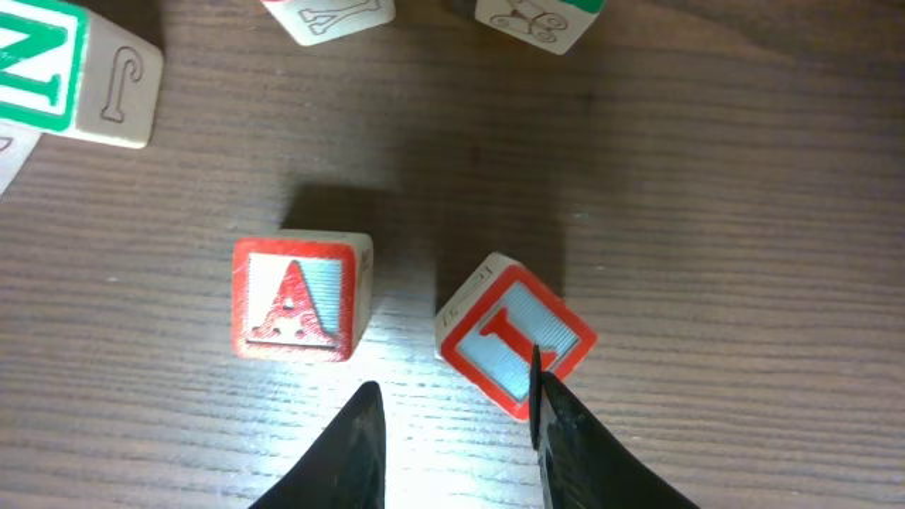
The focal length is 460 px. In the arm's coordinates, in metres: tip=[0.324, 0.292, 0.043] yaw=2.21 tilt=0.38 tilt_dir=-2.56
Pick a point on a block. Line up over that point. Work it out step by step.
Block: at (79, 69)
Going straight down, the gripper lands at: (445, 354)
Gap right in the picture ~ -0.086 m
Gap up in the picture ~ 0.077 m
Picture right, in the arm's axes = (cos(yaw), sin(yaw)) = (cos(2.21), sin(2.21)) = (-0.597, 0.803)
Picture up, in the arm's axes = (-sin(yaw), cos(yaw)) = (-0.803, -0.597)
Move = gap right * picture right + gap up * picture up = -0.086 * (-0.597, 0.803) + 0.077 * (-0.803, -0.597) = (-0.010, -0.115) m
Goal = tip + move = (0.324, 0.292) + (-0.010, -0.115) = (0.314, 0.177) m
Length of the move = sqrt((-0.010)**2 + (-0.115)**2) = 0.115 m
Lined up before moving (within 0.02 m)? 0.115 >= 0.02, so no
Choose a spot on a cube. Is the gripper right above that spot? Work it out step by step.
Cube: at (303, 270)
Going straight down, the gripper lands at: (445, 354)
Gap right in the picture ~ -0.035 m
Gap up in the picture ~ 0.030 m
Picture right, in the arm's axes = (cos(yaw), sin(yaw)) = (cos(2.21), sin(2.21)) = (-0.597, 0.803)
Picture up, in the arm's axes = (-sin(yaw), cos(yaw)) = (-0.803, -0.597)
Move = gap right * picture right + gap up * picture up = -0.035 * (-0.597, 0.803) + 0.030 * (-0.803, -0.597) = (-0.003, -0.046) m
Goal = tip + move = (0.324, 0.292) + (-0.003, -0.046) = (0.321, 0.246) m
Length of the move = sqrt((-0.003)**2 + (-0.046)**2) = 0.046 m
Lined up (within 0.02 m)? 0.046 >= 0.02, so no
